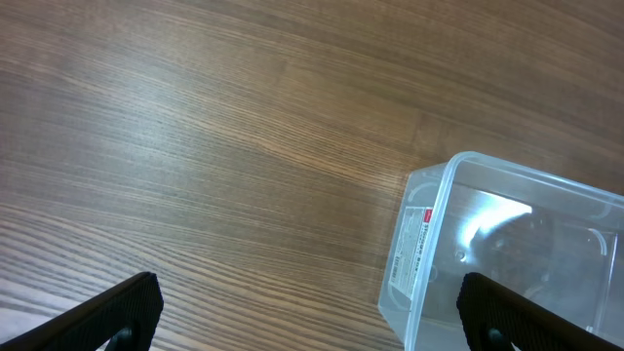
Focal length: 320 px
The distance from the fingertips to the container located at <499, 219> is 0.35m.
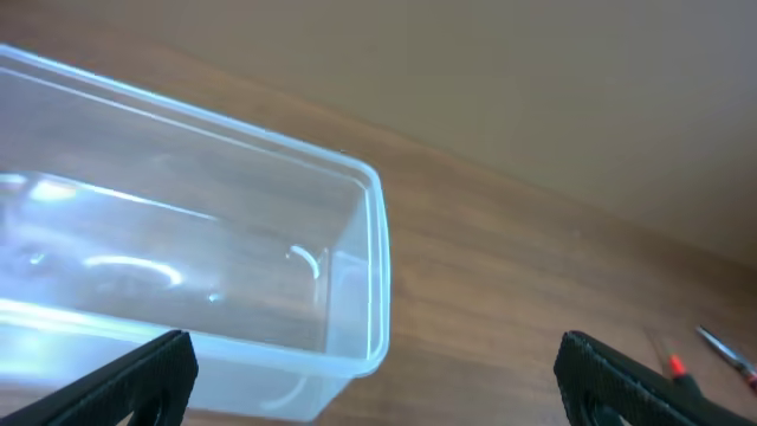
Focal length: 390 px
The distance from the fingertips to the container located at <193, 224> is 0.28m.
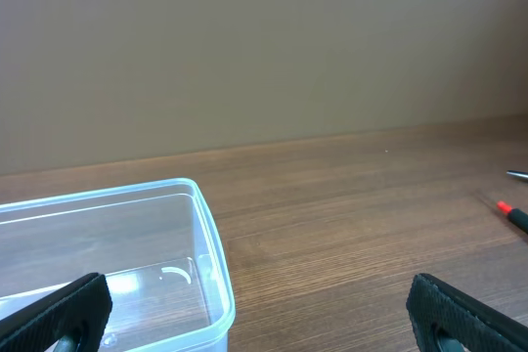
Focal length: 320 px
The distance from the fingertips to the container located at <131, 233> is 0.27m.
